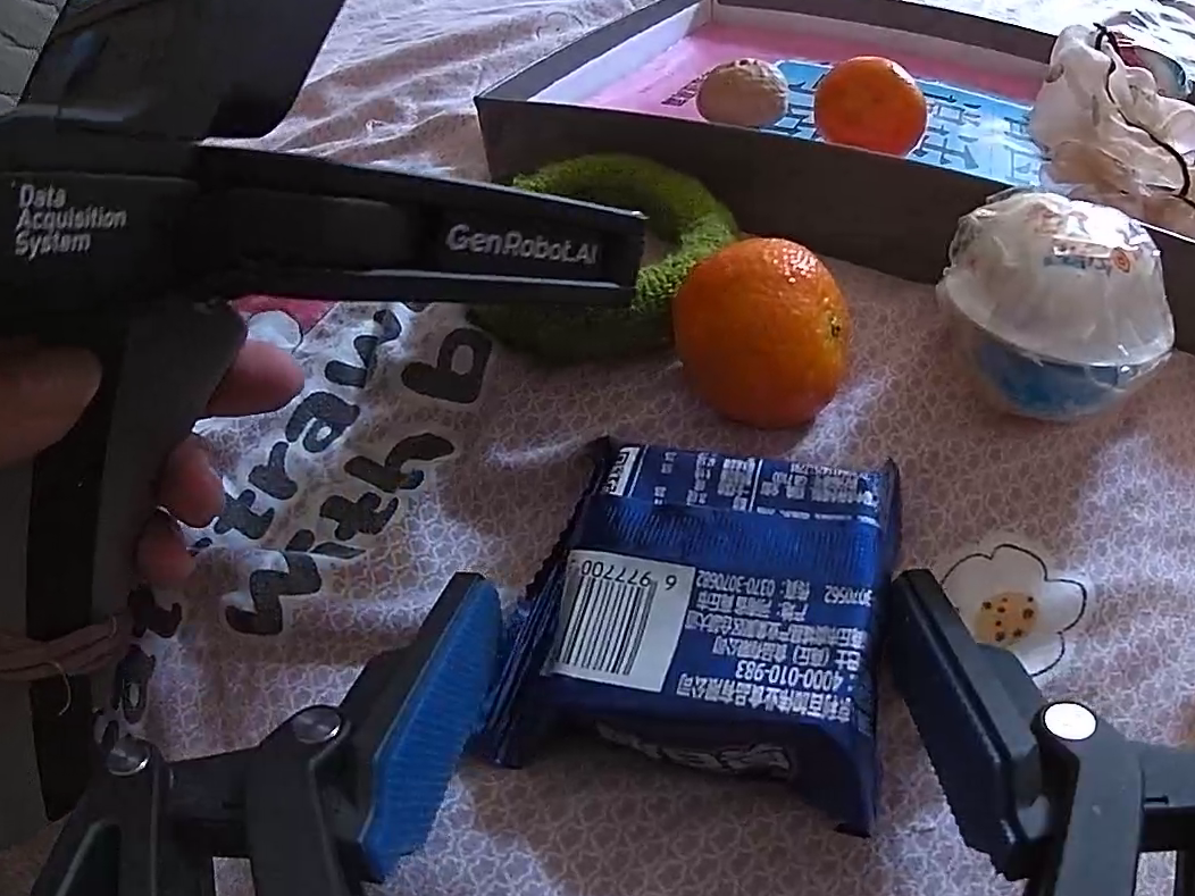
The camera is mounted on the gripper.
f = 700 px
If a printer prints this photo starting from its top edge, which of the orange @ <758, 317> or the blue snack packet @ <701, 619> gets printed first?
Answer: the orange
Sorting by position in the frame with the highest in the image listed first, which of the blue snack packet @ <701, 619> or the orange @ <758, 317> comes first?
Answer: the orange
